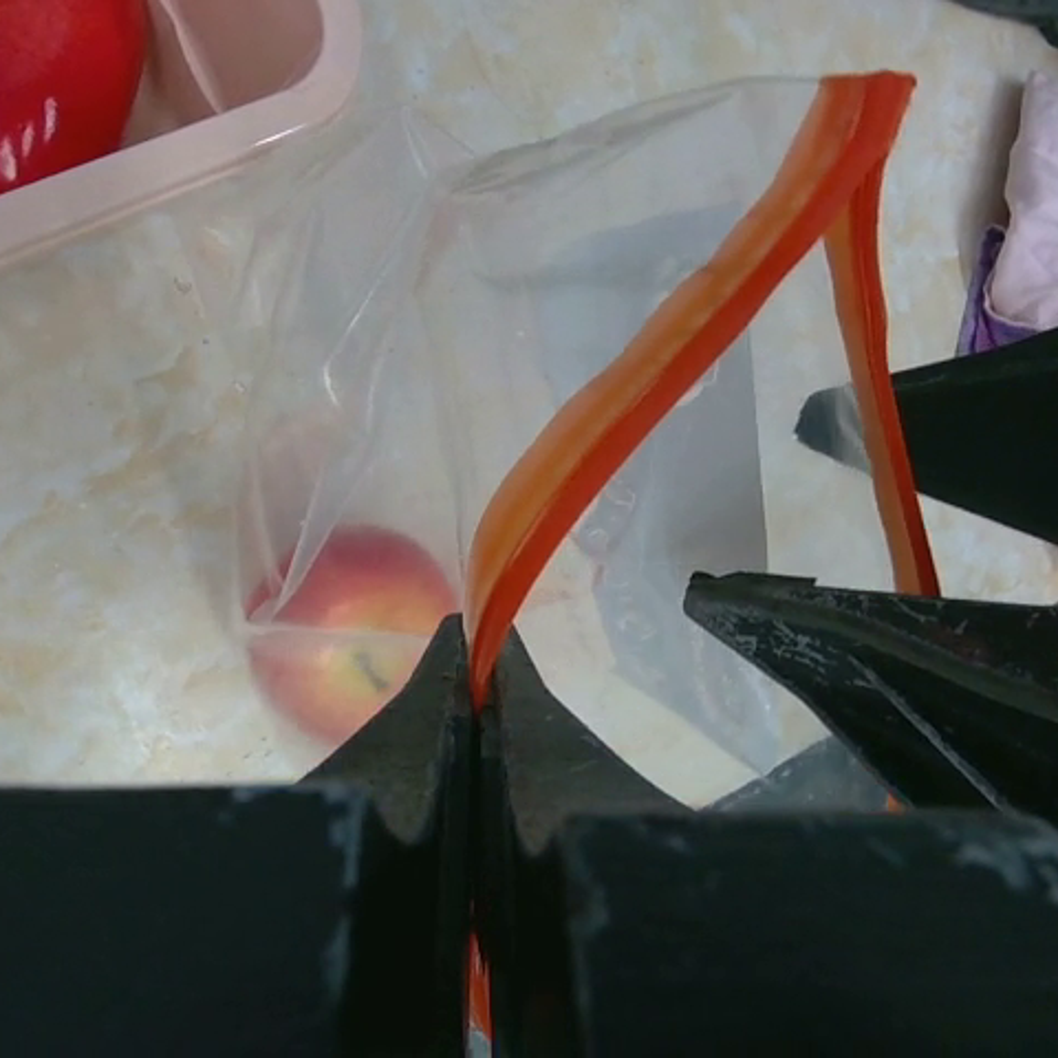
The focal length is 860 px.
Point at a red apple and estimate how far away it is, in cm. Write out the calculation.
Pixel: (373, 585)
Edge pixels: (289, 712), (415, 545)
Apparent span = sqrt((415 - 289)^2 + (712 - 545)^2) = 209 px
True span: about 9.5 cm
Distance from the camera = focal length * true span / apparent span = 860 * 9.5 / 209 = 39.1 cm
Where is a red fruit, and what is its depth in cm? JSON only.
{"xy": [20, 87], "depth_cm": 27.4}
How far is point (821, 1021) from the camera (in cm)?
2.9
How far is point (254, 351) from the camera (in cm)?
36.9
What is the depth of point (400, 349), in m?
0.396
